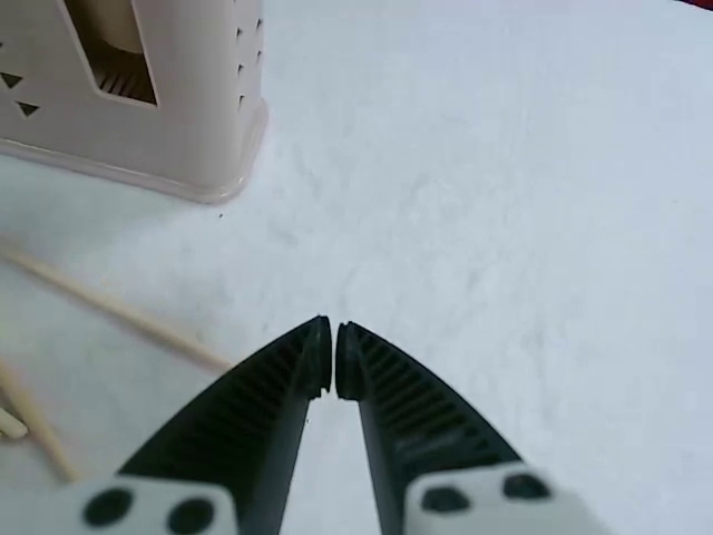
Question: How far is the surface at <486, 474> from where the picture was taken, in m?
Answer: 0.080 metres

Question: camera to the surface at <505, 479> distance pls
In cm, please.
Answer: 7.8 centimetres

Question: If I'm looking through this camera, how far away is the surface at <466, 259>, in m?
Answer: 0.253 metres

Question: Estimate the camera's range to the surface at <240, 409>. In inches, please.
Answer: 3.9 inches

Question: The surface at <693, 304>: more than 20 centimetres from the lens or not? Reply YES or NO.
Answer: YES

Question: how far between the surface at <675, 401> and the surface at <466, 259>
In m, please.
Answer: 0.119 metres

